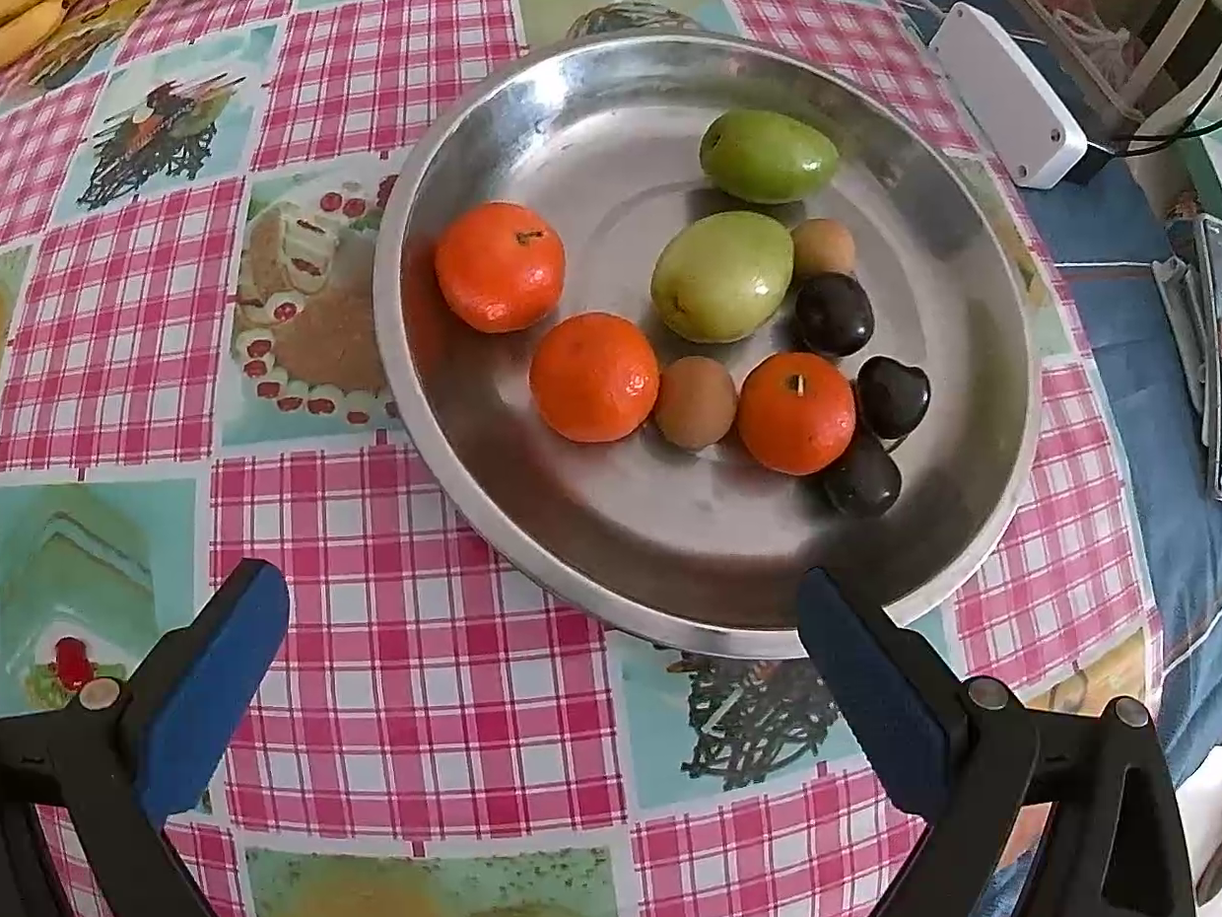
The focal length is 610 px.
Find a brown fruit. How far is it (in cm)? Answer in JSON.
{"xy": [697, 401], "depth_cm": 16.4}
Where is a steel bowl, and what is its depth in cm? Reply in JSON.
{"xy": [680, 548], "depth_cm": 16.7}
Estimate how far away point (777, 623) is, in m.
0.135
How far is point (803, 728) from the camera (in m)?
0.147
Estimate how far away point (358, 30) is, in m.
0.256
